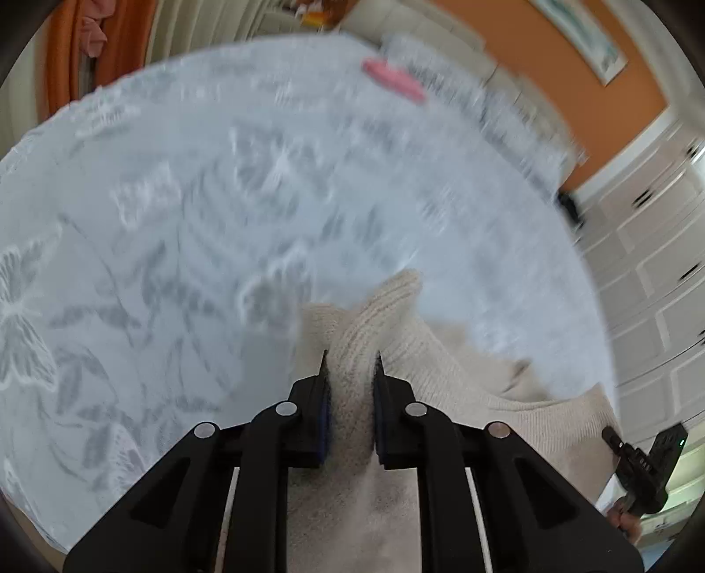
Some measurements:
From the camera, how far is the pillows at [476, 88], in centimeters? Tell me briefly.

It's 105.1 centimetres away.

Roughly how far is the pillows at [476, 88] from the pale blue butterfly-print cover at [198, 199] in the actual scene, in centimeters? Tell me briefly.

Estimated: 152.5 centimetres.

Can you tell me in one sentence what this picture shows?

A black two-fingered gripper pinches a cream knit garment over a bed in a bedroom, while another gripper held by a hand at the right grasps the garment too.

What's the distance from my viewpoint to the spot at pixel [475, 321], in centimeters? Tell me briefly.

It's about 30.9 centimetres away.

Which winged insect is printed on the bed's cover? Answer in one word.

Butterfly

